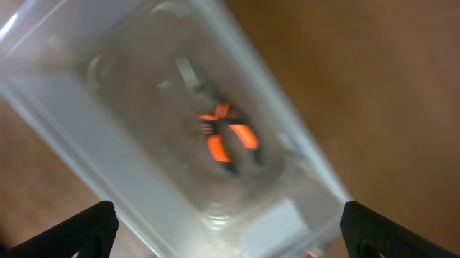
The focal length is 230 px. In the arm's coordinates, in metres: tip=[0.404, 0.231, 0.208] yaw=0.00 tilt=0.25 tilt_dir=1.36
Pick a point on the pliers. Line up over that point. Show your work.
Pliers: at (221, 113)
Spot straight below the gripper: (220, 123)
Gap right in the image ≈ 0.001 m
Gap up in the image ≈ 0.014 m
Image right, in the arm's axes = (cos(yaw), sin(yaw)) = (cos(0.00), sin(0.00)) = (1.000, 0.000)
Image up, in the arm's axes = (-sin(yaw), cos(yaw)) = (0.000, 1.000)
Move = gap right × image right + gap up × image up = 0.001 × (1.000, 0.000) + 0.014 × (0.000, 1.000) = (0.001, 0.014) m
Target = tip + move = (0.404, 0.231) + (0.001, 0.014) = (0.405, 0.245) m
Length of the move = √(0.001² + 0.014²) = 0.014 m
Lined up before moving (within 0.02 m)? 0.014 < 0.02, so yes
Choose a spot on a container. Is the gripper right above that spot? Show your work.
Container: at (95, 85)
Spot straight below the gripper: (220, 123)
Gap right in the image ≈ -0.161 m
Gap up in the image ≈ 0.050 m
Image right, in the arm's axes = (cos(yaw), sin(yaw)) = (cos(0.00), sin(0.00)) = (1.000, 0.000)
Image up, in the arm's axes = (-sin(yaw), cos(yaw)) = (0.000, 1.000)
Move = gap right × image right + gap up × image up = -0.161 × (1.000, 0.000) + 0.050 × (0.000, 1.000) = (-0.161, 0.050) m
Target = tip + move = (0.404, 0.231) + (-0.161, 0.050) = (0.243, 0.281) m
Length of the move = √((-0.161)² + 0.050²) = 0.169 m
Lined up (within 0.02 m)? 0.169 ≥ 0.02, so no
